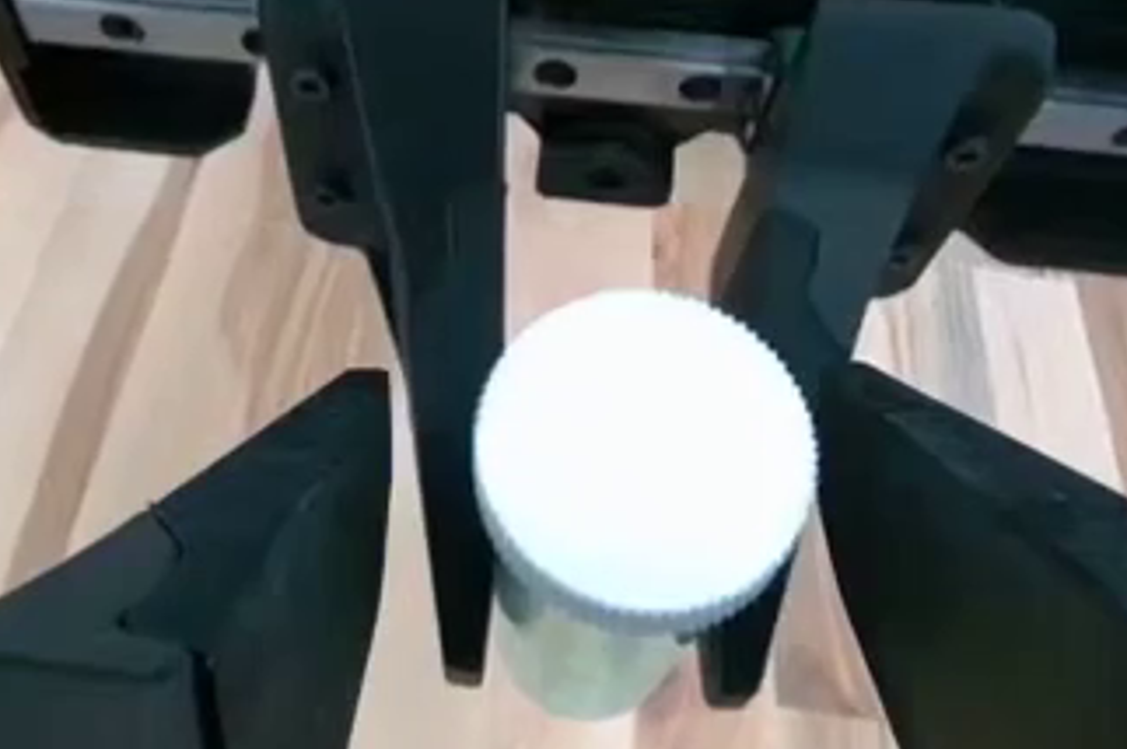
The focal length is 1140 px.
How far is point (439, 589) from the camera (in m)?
0.117
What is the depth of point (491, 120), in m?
0.130
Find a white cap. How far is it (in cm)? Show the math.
Position in the image: (645, 425)
Opposite edges: (644, 292), (644, 631)
Span in pixels = 631 − 292 = 339 px
Physical span ≈ 2.7 cm
Distance = focal length × physical span ÷ span in pixels = 1140 × 2.7 ÷ 339 = 9.1 cm
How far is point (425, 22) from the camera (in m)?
0.129
